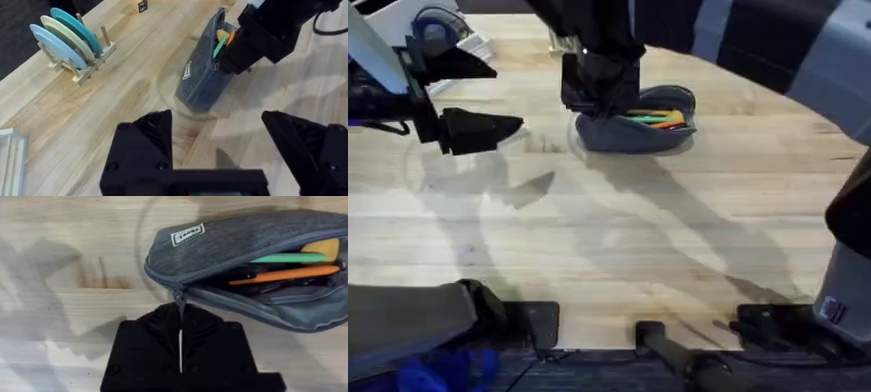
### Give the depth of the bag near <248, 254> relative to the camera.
around 193 millimetres

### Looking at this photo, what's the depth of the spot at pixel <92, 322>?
around 337 millimetres

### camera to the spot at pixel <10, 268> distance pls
around 324 millimetres

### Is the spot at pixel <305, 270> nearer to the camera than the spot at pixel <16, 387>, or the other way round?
the spot at pixel <305, 270>

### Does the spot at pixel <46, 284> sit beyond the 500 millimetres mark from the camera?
no

